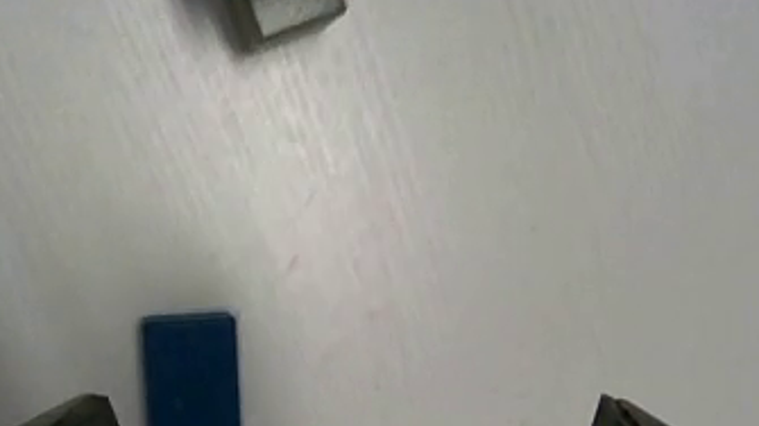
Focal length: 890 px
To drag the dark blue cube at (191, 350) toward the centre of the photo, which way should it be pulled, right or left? Right.
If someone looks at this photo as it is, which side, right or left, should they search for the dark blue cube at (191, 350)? Left.
